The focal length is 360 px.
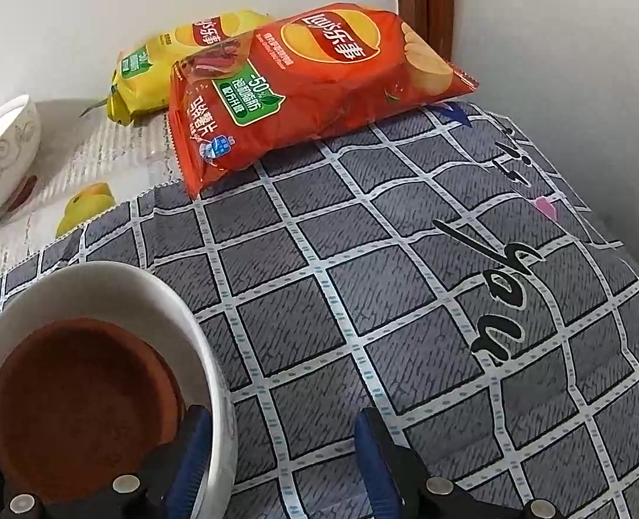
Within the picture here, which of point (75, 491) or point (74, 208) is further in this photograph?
point (74, 208)

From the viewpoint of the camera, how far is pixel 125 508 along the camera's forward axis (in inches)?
2.16

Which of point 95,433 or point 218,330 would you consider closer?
point 95,433

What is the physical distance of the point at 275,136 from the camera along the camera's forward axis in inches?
7.58

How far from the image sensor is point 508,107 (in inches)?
13.97

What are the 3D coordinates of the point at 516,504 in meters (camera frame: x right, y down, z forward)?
(0.080, 0.088, 0.101)

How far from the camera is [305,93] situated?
191 millimetres

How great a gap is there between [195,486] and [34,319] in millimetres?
100

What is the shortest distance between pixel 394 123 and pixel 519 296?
0.150 m

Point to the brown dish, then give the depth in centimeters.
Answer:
(83,405), 10.4 centimeters

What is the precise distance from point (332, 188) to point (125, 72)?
210 millimetres

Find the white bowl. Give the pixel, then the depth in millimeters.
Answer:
(113, 276), 116 millimeters

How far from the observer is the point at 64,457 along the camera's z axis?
3.59 inches

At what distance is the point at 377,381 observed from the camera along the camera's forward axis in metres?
0.126

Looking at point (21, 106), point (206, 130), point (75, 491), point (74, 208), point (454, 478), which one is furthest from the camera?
point (21, 106)

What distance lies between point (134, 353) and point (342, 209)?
12.5 centimetres

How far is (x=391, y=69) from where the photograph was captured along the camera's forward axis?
20.0 cm

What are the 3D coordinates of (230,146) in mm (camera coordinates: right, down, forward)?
(-46, -63, 187)

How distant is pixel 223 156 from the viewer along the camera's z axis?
18.7 cm
